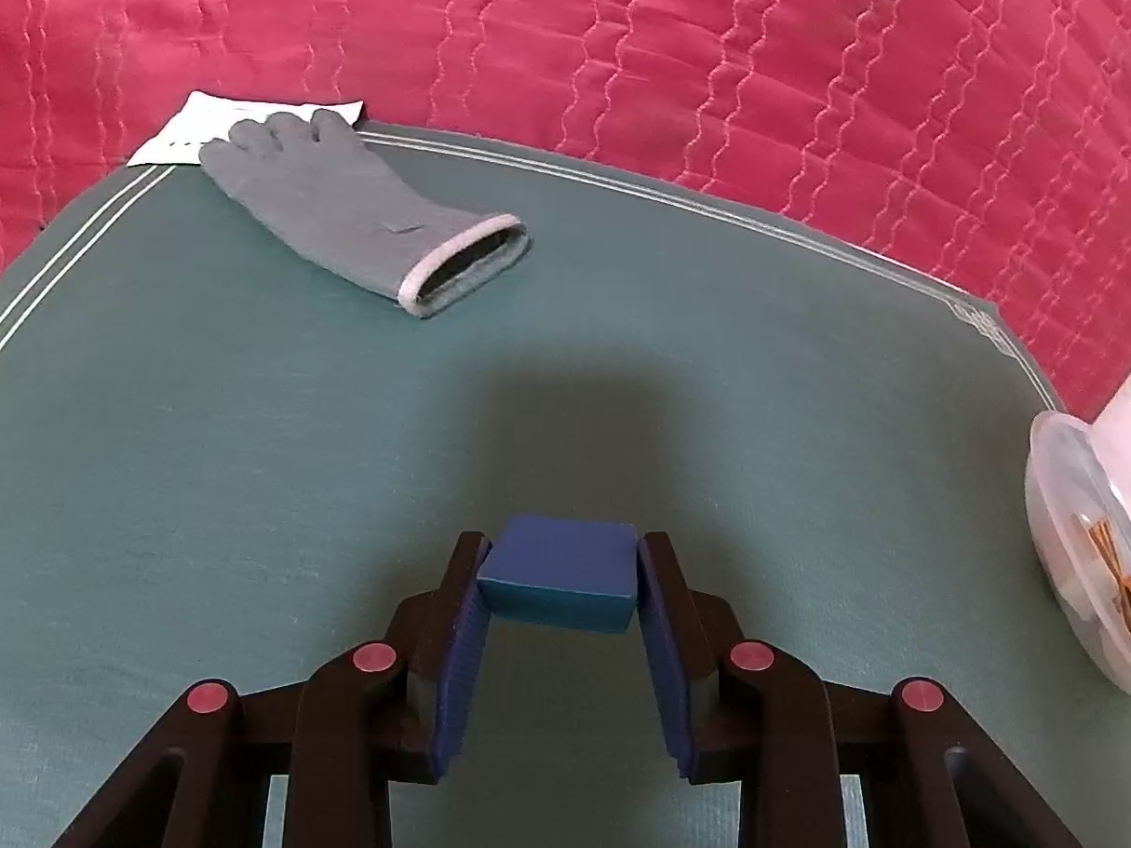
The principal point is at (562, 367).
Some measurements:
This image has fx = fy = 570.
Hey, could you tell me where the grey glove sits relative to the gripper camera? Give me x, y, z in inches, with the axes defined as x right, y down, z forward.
-3.8, -3.2, 9.6
